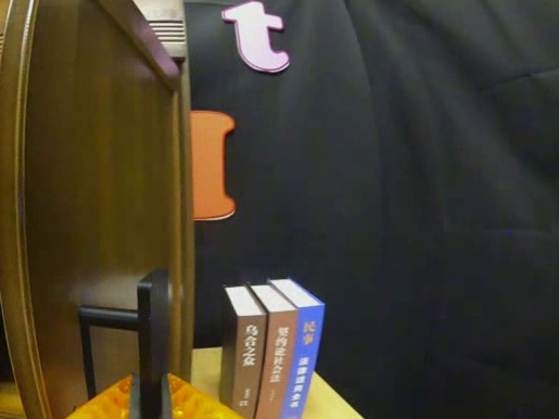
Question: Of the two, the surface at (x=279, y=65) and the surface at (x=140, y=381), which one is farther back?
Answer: the surface at (x=279, y=65)

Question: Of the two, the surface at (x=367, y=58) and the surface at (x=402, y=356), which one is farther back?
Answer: the surface at (x=367, y=58)

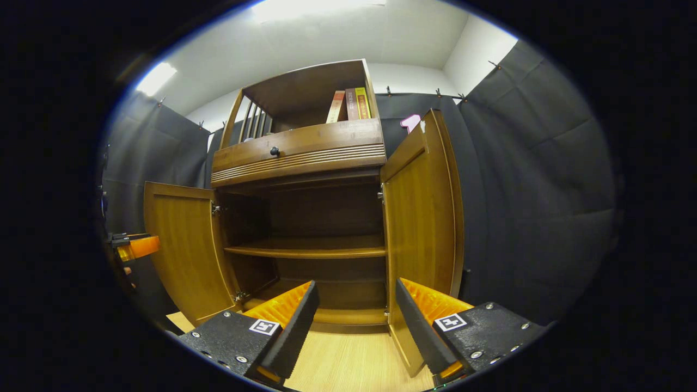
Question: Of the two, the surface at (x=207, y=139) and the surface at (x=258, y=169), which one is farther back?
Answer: the surface at (x=207, y=139)

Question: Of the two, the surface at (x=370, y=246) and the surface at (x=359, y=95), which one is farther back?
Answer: the surface at (x=359, y=95)

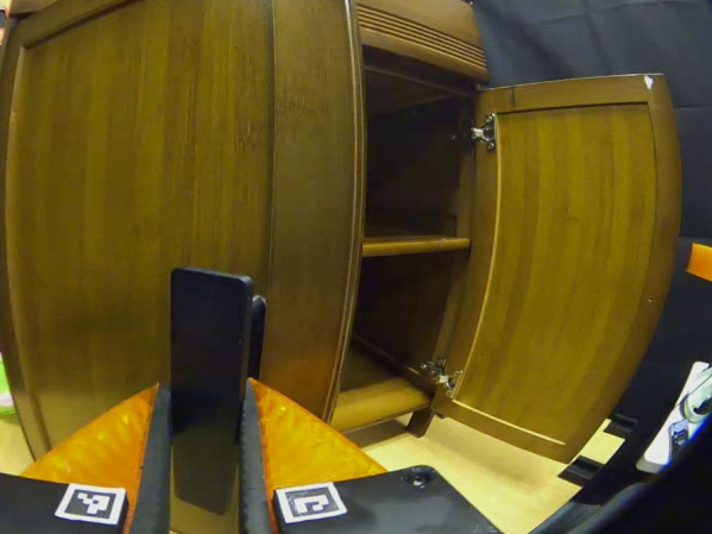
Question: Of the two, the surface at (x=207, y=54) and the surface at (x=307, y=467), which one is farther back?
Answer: the surface at (x=207, y=54)

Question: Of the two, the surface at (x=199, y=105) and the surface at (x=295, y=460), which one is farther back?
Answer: the surface at (x=199, y=105)

